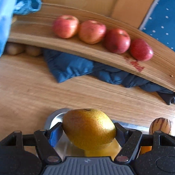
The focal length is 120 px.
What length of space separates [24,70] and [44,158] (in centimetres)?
25.9

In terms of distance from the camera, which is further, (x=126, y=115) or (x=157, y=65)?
(x=157, y=65)

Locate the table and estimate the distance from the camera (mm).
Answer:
[23, 89], 233 mm

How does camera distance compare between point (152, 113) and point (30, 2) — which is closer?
point (30, 2)

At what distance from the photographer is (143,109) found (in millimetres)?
290

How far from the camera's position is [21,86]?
0.236 m

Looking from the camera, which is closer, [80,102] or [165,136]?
[165,136]

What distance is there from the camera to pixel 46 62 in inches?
11.33

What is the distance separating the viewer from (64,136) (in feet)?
0.648

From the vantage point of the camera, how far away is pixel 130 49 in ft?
0.972

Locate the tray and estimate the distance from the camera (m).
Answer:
[55,117], 0.203 m

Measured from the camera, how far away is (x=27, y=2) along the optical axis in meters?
0.215

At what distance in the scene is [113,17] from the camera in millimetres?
285

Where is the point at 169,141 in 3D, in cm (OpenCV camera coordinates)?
(6.6, 4.2, 7.0)

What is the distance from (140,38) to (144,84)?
141 millimetres

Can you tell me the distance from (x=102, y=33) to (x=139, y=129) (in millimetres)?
235

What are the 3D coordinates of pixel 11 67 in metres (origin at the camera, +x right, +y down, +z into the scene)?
(-0.199, -0.057, 0.259)

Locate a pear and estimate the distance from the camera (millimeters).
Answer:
(89, 129), 111 millimeters

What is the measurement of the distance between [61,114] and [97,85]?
5.04 inches

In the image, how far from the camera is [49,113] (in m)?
0.219
